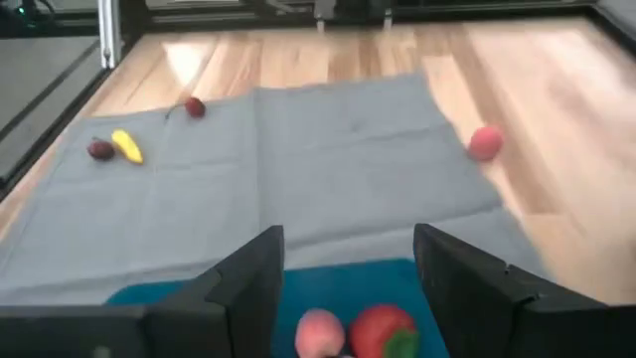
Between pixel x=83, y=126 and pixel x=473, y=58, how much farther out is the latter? approximately 2.3 inches
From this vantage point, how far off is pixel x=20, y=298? approximately 9.8 inches
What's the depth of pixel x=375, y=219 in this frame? approximately 11.0 inches
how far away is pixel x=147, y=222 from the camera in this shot approximately 11.4 inches
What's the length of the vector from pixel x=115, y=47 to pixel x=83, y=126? approximately 6.8 inches
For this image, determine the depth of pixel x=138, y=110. approximately 16.0 inches
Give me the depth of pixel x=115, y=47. approximately 19.2 inches
